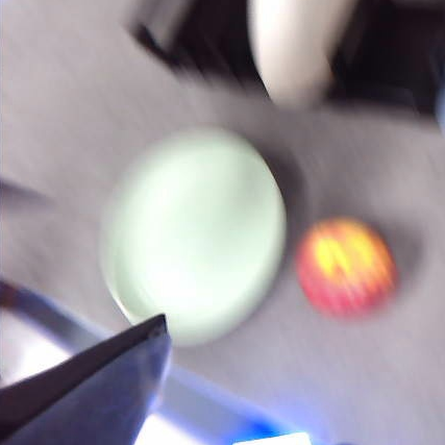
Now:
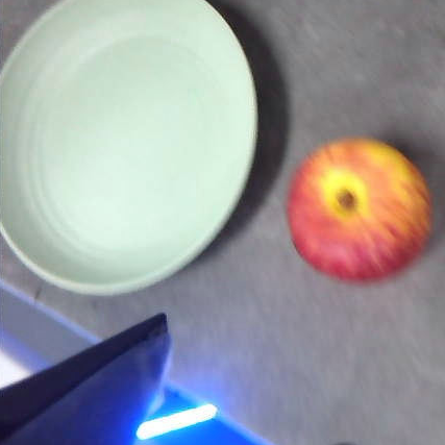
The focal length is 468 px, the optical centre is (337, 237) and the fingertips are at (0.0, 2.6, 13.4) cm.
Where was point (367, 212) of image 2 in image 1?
[355, 268]
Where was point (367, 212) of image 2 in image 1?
[355, 268]
